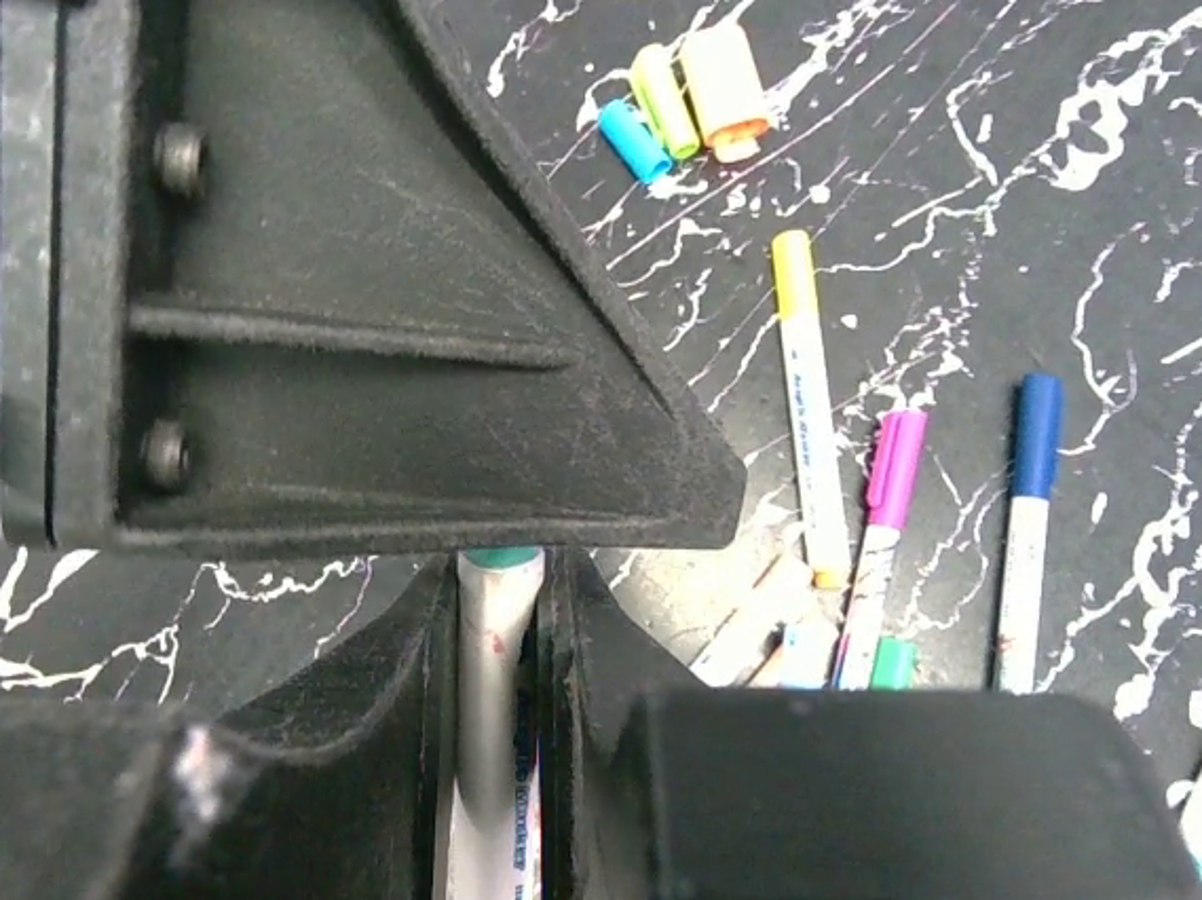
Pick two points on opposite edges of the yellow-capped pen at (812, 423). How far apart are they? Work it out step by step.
True size ≈ 12.2 cm
Endpoints: (789, 231), (832, 587)
Apparent size = √((832 − 789)² + (587 − 231)²) = 359 px
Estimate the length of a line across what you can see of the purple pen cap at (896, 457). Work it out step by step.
True size ≈ 3.9 cm
Endpoints: (881, 525), (907, 410)
Apparent size = √((907 − 881)² + (525 − 410)²) = 118 px
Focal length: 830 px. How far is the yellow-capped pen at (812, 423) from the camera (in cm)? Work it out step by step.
Depth = focal length × true size / apparent size = 830 × 12.2 / 359 = 28.2 cm
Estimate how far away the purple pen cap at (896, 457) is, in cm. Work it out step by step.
Depth = focal length × true size / apparent size = 830 × 3.9 / 118 = 27.4 cm
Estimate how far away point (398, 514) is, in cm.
10.0
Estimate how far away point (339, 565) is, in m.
0.290
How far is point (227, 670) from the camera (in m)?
0.286
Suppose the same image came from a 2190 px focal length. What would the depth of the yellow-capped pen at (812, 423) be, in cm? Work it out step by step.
Depth = focal length × true size / apparent size = 2190 × 12.2 / 359 = 74.4 cm
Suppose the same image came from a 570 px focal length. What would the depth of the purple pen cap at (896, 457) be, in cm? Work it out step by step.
Depth = focal length × true size / apparent size = 570 × 3.9 / 118 = 18.8 cm
